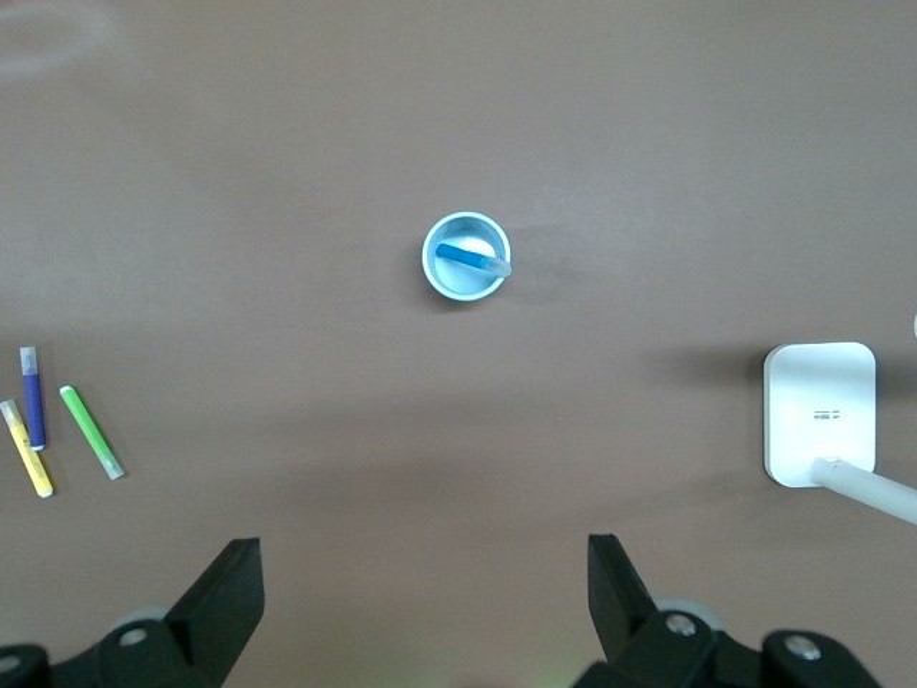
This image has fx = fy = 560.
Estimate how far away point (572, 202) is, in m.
0.652
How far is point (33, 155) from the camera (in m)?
0.683
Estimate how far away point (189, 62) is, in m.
0.663
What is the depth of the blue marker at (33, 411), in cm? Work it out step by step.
Real span ≈ 12.9 cm
Opposite edges: (27, 348), (38, 449)
Apparent span = √((38 − 27)² + (449 − 348)²) = 102 px
Depth = focal length × real span / apparent span = 560 × 12.9 / 102 = 70.8 cm
